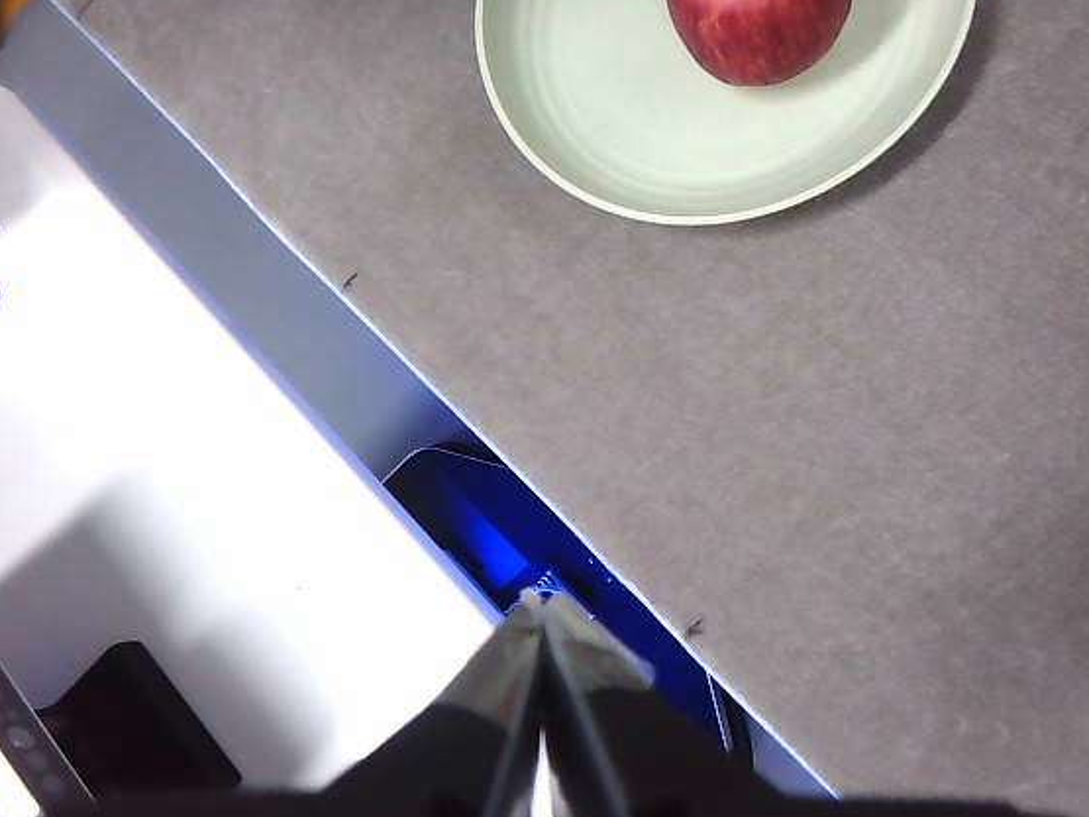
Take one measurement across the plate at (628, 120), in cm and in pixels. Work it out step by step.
Actual size: about 17.5 cm
Edges: (491, 104), (929, 104)
Size in pixels = 929 - 491 = 438 px
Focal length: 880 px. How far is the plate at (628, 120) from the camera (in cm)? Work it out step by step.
Distance = focal length * actual size / size in pixels = 880 * 17.5 / 438 = 35.2 cm
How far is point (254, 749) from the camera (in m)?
0.392
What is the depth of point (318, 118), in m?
0.422
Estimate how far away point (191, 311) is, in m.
0.423
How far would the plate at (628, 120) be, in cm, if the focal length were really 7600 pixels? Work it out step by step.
Distance = focal length * actual size / size in pixels = 7600 * 17.5 / 438 = 303.7 cm
